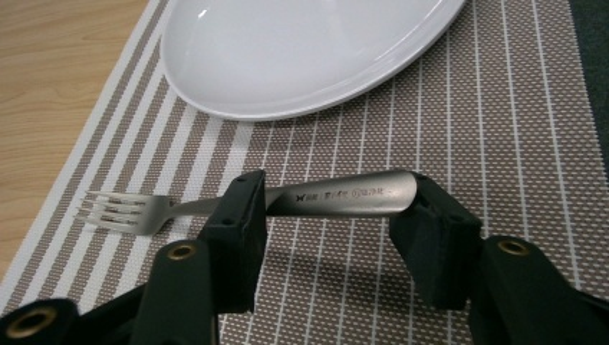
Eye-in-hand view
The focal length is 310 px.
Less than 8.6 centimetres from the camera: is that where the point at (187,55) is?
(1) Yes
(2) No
2
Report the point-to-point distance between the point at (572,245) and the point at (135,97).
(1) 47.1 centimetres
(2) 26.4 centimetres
2
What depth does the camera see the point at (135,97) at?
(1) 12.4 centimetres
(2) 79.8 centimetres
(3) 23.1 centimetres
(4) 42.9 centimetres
3
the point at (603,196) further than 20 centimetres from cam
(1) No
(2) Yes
1
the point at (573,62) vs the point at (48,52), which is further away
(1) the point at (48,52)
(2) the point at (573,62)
1
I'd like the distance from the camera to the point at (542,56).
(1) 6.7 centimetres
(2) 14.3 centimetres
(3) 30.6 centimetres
2
